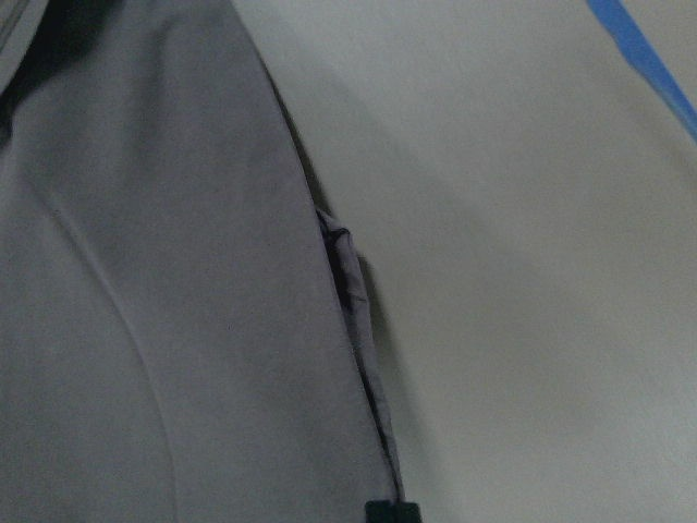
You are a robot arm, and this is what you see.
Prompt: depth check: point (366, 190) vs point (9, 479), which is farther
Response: Point (9, 479).

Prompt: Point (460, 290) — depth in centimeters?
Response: 21.1 centimeters.

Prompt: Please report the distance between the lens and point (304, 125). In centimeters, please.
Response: 21.8 centimeters.

